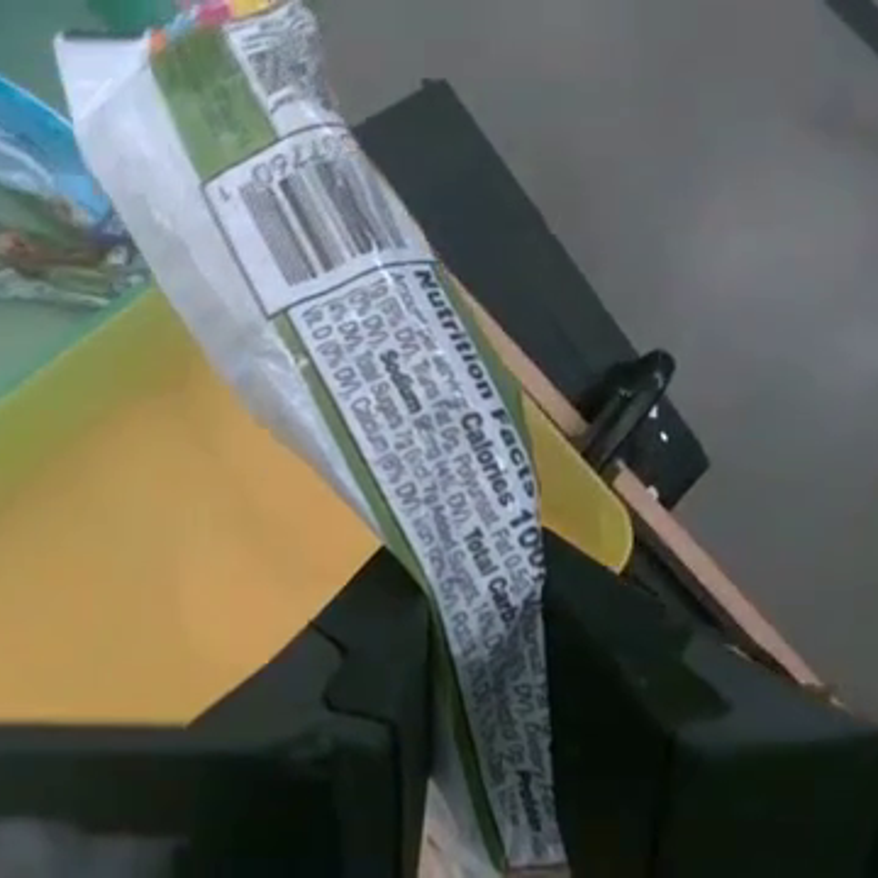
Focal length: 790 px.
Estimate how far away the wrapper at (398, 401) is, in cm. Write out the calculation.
Actual size ≈ 2.5 cm
Edges: (304, 454), (489, 351)
Size in the image = √((489 - 304)² + (454 - 351)²) = 212 px
Depth = focal length · actual size / size in the image = 790 · 2.5 / 212 = 9.3 cm
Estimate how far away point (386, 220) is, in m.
0.10
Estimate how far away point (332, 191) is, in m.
0.09
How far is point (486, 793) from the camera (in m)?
0.09
